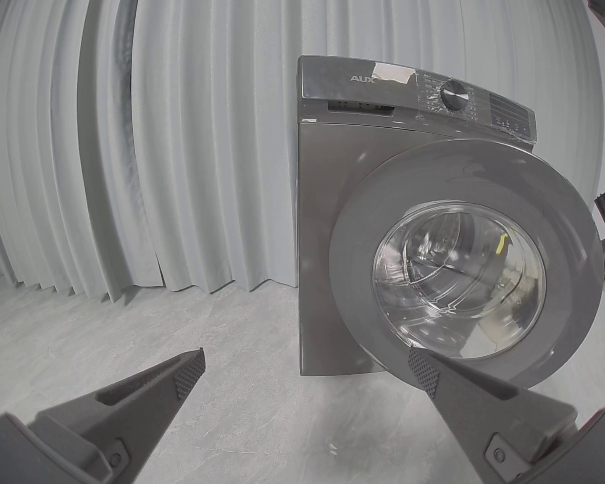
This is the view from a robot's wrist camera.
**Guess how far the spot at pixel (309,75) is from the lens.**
31.4 cm

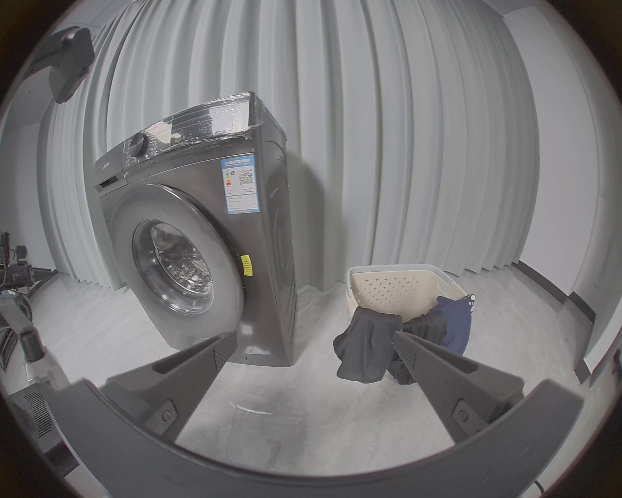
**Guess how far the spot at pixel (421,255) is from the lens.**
91.8 cm

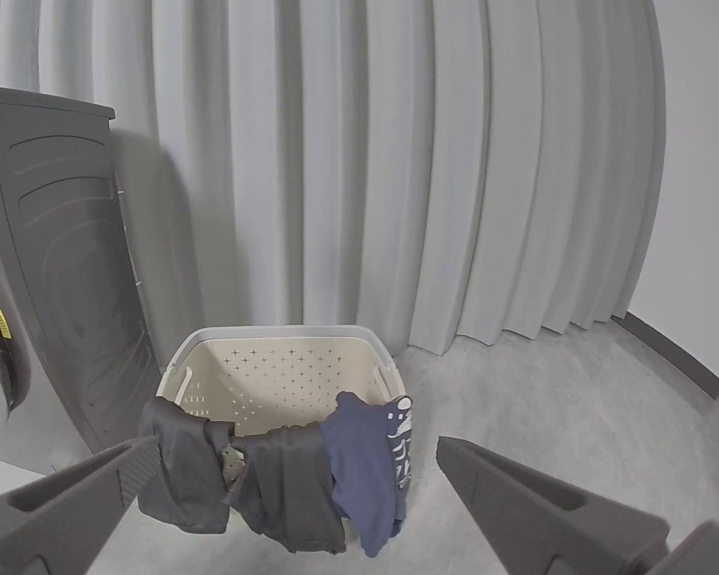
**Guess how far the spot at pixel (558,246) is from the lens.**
107.5 cm

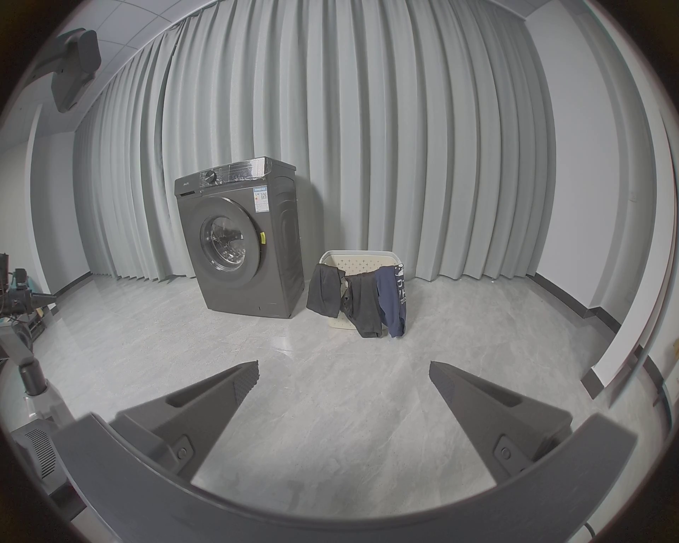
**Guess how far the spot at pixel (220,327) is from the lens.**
92.3 cm

